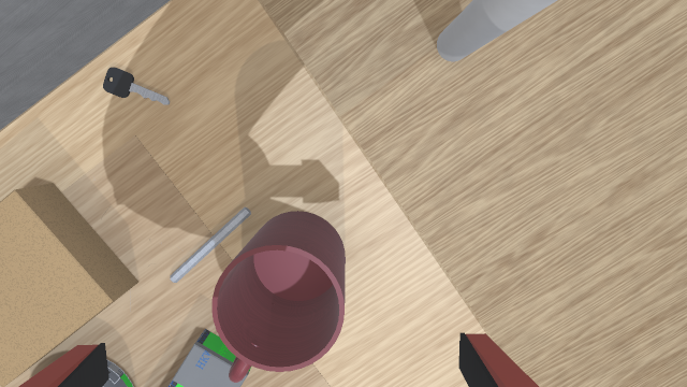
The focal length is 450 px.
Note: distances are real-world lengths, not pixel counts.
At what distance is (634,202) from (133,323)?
4.369ft

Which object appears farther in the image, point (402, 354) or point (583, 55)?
point (583, 55)

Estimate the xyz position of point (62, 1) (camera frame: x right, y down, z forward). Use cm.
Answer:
(-47.4, -32.4, 75.2)

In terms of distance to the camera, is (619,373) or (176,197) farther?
(619,373)

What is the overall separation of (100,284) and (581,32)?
128.5 cm

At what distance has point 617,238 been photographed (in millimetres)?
1267

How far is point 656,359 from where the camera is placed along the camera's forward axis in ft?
4.324

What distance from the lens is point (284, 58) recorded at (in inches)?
13.23

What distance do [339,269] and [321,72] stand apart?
1004 millimetres

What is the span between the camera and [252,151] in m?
0.346

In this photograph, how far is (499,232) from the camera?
1.267 metres

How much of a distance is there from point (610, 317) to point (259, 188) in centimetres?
132.3

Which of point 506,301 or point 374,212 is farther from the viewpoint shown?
point 506,301

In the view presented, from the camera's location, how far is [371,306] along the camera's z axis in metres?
0.364

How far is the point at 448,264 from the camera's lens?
128.2 cm

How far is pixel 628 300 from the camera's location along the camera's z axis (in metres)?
1.293

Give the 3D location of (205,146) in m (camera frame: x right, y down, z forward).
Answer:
(-0.107, -0.036, 0.346)
